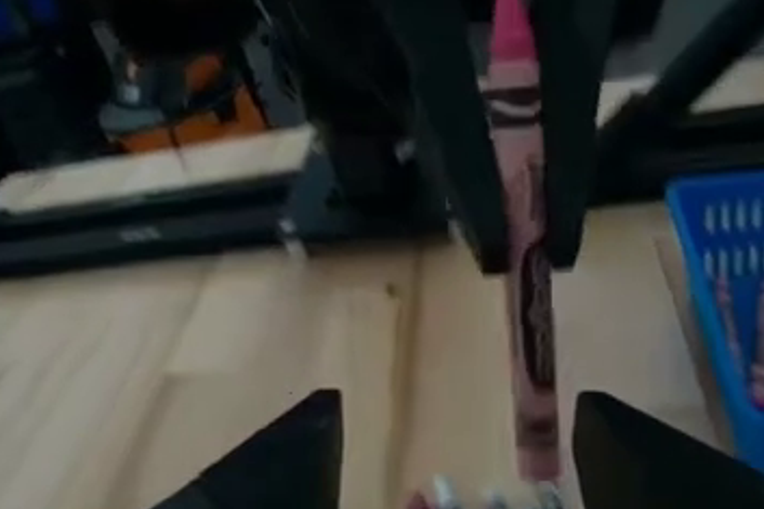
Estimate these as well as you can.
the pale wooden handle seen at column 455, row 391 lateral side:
Not in this picture
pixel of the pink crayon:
column 524, row 323
